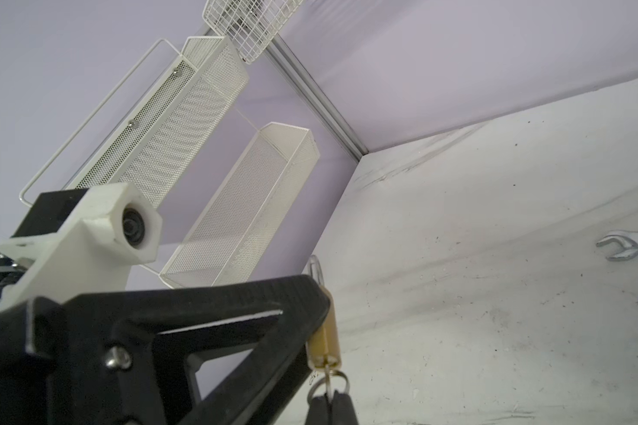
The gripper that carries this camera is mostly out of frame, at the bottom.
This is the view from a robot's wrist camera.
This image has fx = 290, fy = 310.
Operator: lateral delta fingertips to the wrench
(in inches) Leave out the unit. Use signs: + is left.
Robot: -11.0
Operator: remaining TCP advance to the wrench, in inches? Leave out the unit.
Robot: 6.7
